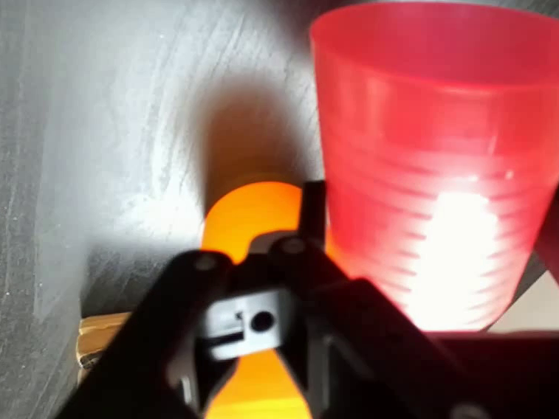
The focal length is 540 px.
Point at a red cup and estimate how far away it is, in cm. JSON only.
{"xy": [455, 82], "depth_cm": 11.3}
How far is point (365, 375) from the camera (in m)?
0.082
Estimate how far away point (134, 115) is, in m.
0.220
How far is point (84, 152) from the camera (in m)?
0.225
